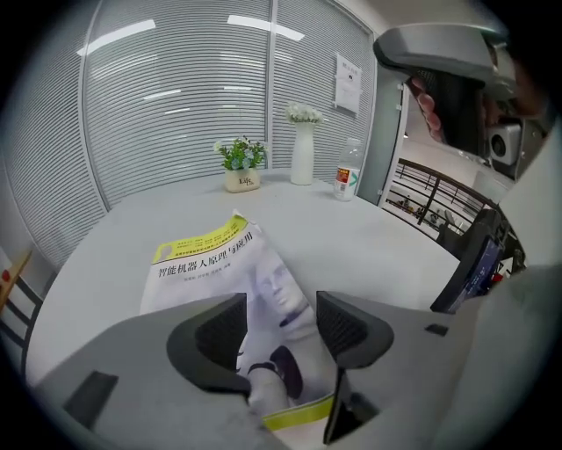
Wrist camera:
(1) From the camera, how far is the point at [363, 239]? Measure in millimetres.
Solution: 234 mm.
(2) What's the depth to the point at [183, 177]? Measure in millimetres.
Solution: 654 mm.
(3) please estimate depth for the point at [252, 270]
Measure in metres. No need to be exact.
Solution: 0.16 m.
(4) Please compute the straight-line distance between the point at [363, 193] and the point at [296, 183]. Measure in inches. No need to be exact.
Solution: 88 in.
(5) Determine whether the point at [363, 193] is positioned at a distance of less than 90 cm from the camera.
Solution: No.
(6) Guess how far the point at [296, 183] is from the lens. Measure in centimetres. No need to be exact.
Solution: 54 cm.
